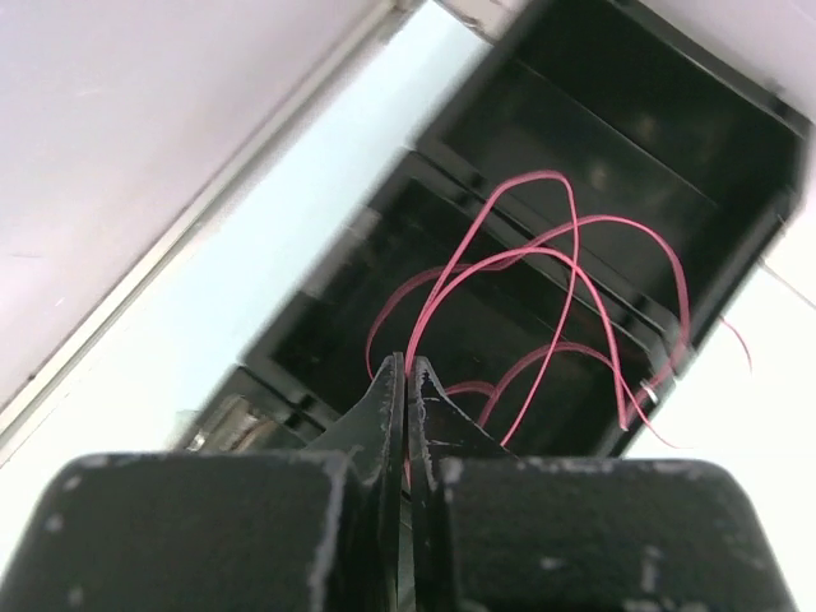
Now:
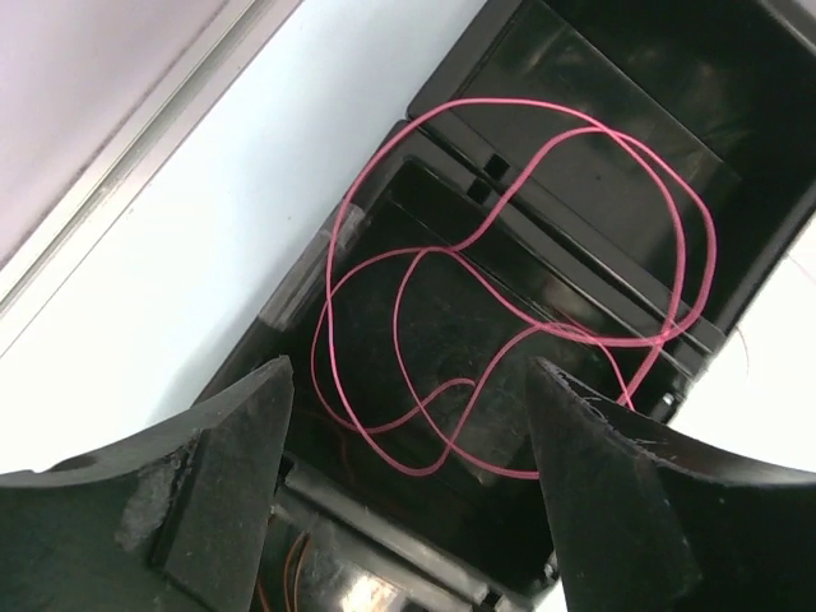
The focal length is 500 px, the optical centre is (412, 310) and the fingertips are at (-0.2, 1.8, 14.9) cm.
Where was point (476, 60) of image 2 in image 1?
[463, 108]
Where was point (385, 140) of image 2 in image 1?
[394, 163]
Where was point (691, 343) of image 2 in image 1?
[645, 322]
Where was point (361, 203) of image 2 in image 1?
[376, 207]
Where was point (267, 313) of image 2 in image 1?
[307, 287]
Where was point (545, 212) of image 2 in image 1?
[519, 217]
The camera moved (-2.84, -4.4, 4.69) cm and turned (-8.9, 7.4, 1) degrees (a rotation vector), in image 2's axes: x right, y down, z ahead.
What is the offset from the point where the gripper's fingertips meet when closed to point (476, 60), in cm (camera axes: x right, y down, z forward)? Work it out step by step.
Same point in image 1: (463, 108)
Lens distortion: small
With the camera's turn undone = (463, 108) rotated by (8.9, -7.4, -1) degrees = (395, 12)
Parallax in x = 395 − 476 = -81 px
Pixels from centre = 395 − 412 = -17 px
Depth = (focal length × move right − pixels from centre × move ahead) / parallax = (500 × (-2.84) − (-17) × 4.69) / (-81) = (-1420 − (-79.73)) / (-81) = -1340.27 / (-81) = 16.5 cm
Right of the camera = (x − centre x) × depth / focal length = (476 − 412) × 16.5 / 500 = 2.1 cm
Down from the camera = (y − centre y) × depth / focal length = (60 − 310) × 16.5 / 500 = -8.2 cm
Offset = (right, down, depth) − fingertips = (2.1, -8.2, 16.5) − (-0.2, 1.8, 14.9) = (2.3, -10.0, 1.6) cm
Between the fingers? no
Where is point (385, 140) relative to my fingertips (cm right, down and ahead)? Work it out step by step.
Same point in image 1: (394, 163)
Lens distortion: small
With the camera's turn undone = (394, 163) rotated by (8.9, -7.4, -1) degrees = (322, 72)
Parallax in y = 72 − 140 = -68 px
Pixels from centre = 72 − 310 = -238 px
Depth = (focal length × move down − pixels from centre × move ahead) / parallax = (500 × (-4.4) − (-238) × 4.69) / (-68) = (-2200 − (-1116.22)) / (-68) = -1083.78 / (-68) = 15.9 cm
Right of the camera = (x − centre x) × depth / focal length = (385 − 412) × 15.9 / 500 = -0.9 cm
Down from the camera = (y − centre y) × depth / focal length = (140 − 310) × 15.9 / 500 = -5.4 cm
Offset = (right, down, depth) − fingertips = (-0.9, -5.4, 15.9) − (-0.2, 1.8, 14.9) = (-0.7, -7.2, 1.0) cm
Between the fingers? no
